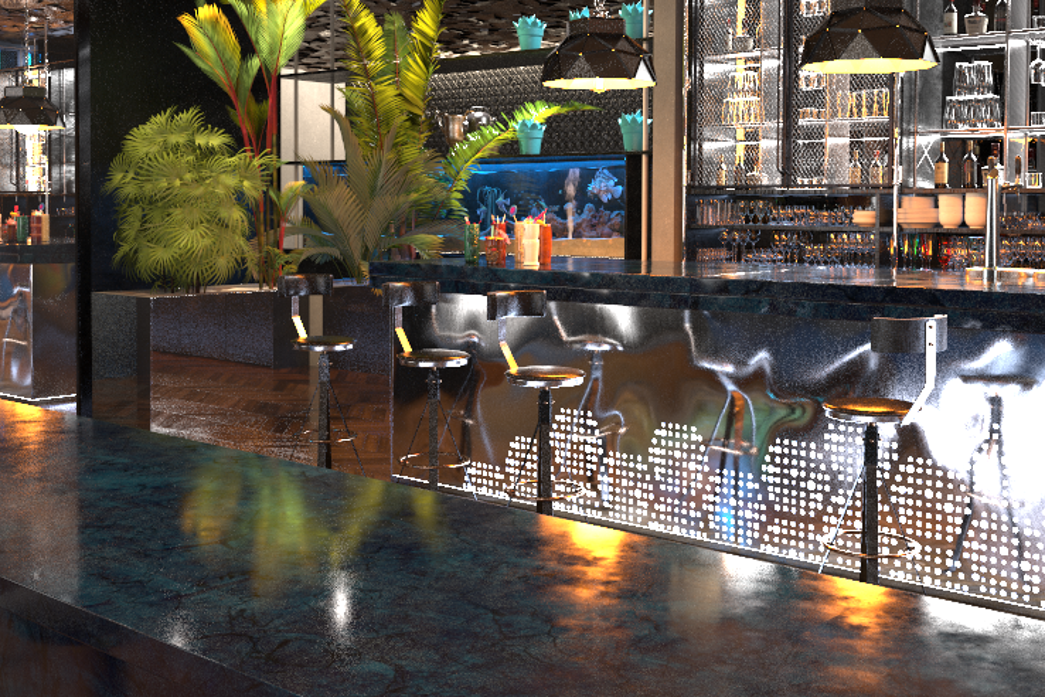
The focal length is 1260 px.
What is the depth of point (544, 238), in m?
6.280
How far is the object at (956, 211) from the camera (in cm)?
769.4
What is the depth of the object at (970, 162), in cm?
776.8
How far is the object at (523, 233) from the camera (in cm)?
652.4
